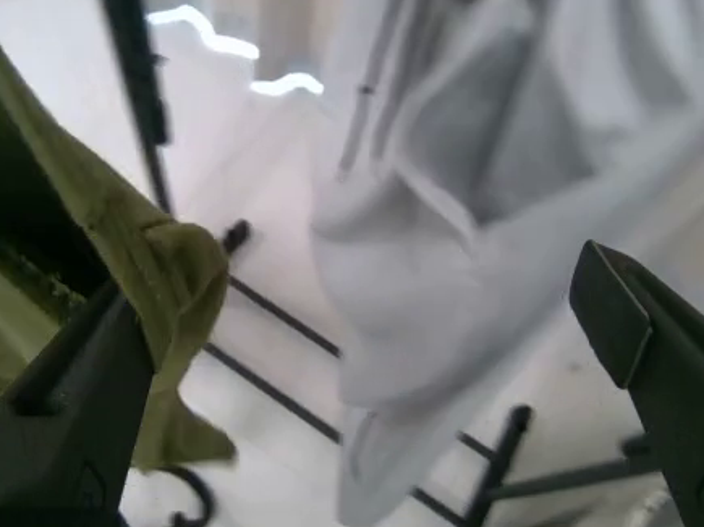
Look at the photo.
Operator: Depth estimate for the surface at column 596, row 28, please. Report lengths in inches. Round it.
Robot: 7
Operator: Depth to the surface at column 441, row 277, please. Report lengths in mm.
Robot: 297
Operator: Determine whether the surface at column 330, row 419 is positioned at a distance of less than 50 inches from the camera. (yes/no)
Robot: Yes.
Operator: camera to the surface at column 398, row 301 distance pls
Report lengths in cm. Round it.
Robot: 36
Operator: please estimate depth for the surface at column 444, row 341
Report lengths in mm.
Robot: 314
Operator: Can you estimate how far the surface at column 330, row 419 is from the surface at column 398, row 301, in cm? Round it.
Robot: 72
